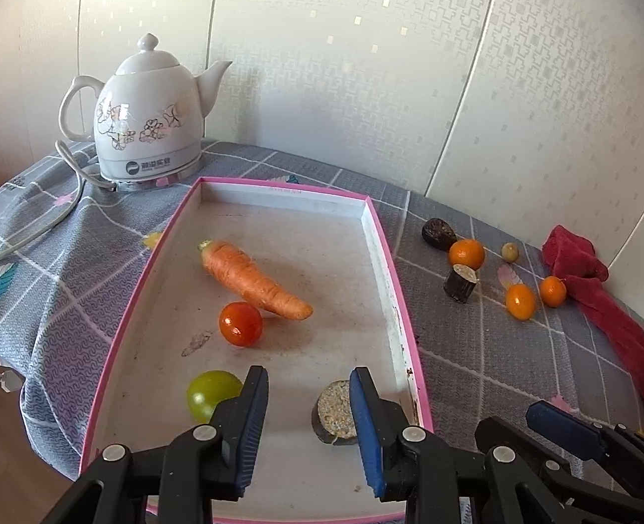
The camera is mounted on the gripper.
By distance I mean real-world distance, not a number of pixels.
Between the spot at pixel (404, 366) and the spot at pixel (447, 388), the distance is 4.6 cm.
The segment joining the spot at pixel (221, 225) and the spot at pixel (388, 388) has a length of 21.2 cm.
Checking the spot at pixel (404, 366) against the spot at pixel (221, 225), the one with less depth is the spot at pixel (404, 366).
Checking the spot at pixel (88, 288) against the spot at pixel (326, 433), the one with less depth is the spot at pixel (326, 433).
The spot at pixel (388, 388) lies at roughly 19.2 cm from the camera.
